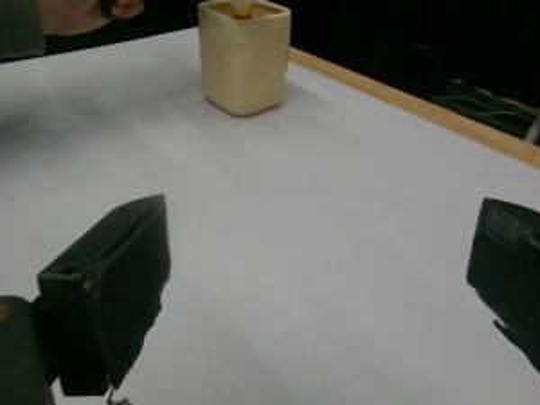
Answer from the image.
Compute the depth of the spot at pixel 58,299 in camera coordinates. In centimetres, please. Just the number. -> 6.5
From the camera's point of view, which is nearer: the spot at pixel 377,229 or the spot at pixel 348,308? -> spot at pixel 348,308
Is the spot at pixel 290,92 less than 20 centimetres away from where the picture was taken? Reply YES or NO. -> NO
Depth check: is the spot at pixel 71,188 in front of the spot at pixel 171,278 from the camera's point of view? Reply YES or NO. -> NO
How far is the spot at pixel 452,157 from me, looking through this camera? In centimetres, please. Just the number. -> 41.7
